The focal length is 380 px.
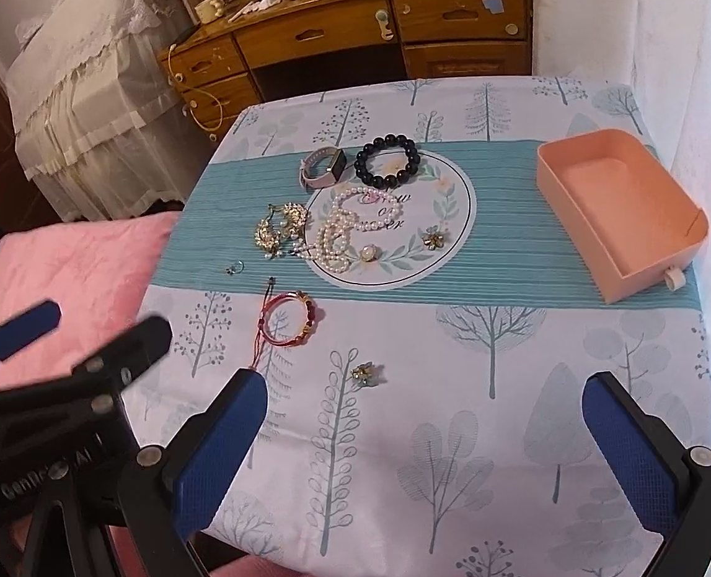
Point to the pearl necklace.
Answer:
(340, 230)

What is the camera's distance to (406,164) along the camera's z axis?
0.464 meters

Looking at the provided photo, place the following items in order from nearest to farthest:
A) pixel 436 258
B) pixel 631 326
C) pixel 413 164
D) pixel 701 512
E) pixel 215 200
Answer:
pixel 701 512, pixel 631 326, pixel 436 258, pixel 413 164, pixel 215 200

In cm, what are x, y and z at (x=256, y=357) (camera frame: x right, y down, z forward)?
(-10.7, 7.4, 40.1)

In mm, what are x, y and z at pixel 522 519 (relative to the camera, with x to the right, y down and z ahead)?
(126, 192, 251)

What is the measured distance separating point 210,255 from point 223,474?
45.3 centimetres

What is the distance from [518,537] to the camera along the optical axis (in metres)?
0.245

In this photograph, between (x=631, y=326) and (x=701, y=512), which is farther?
(x=631, y=326)

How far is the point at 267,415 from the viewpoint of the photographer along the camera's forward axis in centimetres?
36.5

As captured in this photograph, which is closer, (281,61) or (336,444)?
(336,444)

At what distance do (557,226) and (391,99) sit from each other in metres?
0.347

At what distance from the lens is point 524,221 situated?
0.385 m

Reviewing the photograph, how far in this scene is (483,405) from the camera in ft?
1.017

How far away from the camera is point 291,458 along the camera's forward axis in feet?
1.105

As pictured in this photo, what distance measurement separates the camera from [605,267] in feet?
0.982

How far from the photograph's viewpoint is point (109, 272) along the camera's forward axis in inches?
31.44

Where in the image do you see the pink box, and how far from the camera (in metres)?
(619, 212), 0.351 metres

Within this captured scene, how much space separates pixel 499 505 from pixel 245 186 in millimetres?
522

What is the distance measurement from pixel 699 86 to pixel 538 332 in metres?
0.305

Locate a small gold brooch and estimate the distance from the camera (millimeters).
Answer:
(367, 373), 348 millimeters

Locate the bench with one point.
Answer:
[531, 496]
